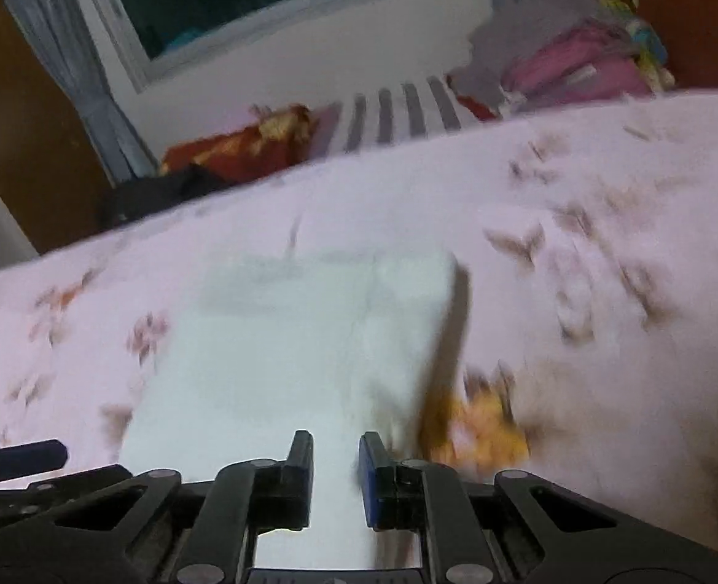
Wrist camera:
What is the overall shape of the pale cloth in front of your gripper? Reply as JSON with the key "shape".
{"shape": "rectangular"}
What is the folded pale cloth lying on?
A pink floral-patterned fabric surface
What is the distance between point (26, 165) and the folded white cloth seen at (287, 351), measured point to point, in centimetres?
264.5 cm
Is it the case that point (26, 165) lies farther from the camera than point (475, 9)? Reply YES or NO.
YES
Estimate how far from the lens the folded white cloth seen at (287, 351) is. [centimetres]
26.7 cm
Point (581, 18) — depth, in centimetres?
107.2 cm
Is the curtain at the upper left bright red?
No, the curtain at the upper left is greyish blue.
